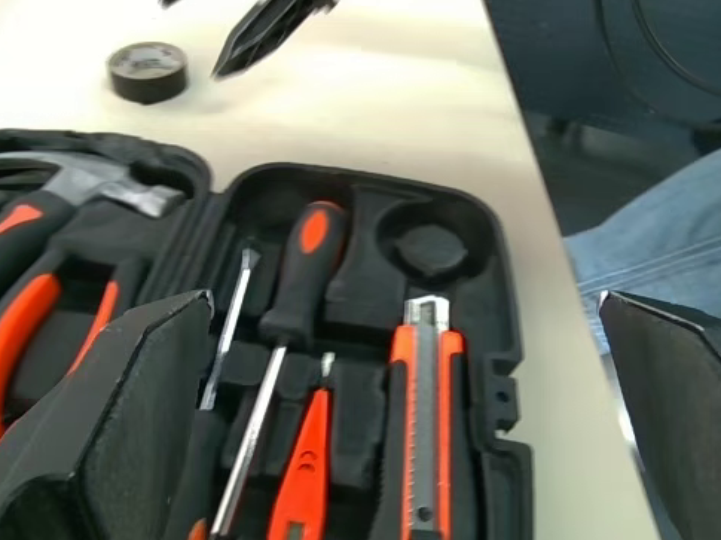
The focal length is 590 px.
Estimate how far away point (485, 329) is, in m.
0.254
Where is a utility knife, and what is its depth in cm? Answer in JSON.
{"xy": [421, 460], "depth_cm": 21.2}
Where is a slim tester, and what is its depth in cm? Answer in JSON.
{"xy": [295, 519], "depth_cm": 19.6}
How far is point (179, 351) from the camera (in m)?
0.087
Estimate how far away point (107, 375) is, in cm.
7.0
